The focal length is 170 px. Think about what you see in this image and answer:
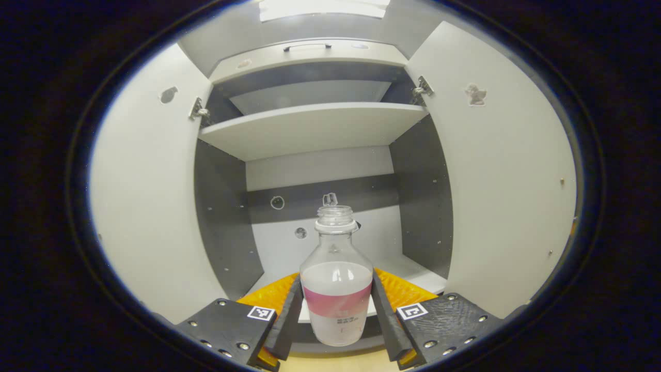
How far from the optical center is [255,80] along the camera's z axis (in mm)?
329

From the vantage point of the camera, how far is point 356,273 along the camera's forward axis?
0.110 metres

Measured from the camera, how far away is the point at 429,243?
1.231 ft

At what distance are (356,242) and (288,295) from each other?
1.583ft

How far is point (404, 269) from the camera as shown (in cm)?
43.2

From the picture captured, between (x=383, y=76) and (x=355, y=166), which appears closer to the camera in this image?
(x=383, y=76)

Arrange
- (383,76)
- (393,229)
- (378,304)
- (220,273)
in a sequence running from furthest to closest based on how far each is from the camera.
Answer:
(393,229) → (383,76) → (220,273) → (378,304)

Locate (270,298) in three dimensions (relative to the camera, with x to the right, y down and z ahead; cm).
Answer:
(-4.3, 9.0, 8.9)

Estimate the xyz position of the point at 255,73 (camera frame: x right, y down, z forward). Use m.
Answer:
(-0.197, -0.343, 0.296)

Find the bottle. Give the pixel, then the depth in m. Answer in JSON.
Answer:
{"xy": [336, 294], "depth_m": 0.101}

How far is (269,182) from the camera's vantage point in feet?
1.777

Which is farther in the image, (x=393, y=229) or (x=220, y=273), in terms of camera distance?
(x=393, y=229)

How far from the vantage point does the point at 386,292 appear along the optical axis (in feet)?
0.308

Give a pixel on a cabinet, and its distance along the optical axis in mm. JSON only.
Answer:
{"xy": [222, 206], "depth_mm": 362}

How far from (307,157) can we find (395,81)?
41.8 cm

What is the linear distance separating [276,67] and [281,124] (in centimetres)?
19.6

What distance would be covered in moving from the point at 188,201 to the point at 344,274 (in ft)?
0.998

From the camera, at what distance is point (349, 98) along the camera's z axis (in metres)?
0.511

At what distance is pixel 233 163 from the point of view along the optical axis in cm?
45.8
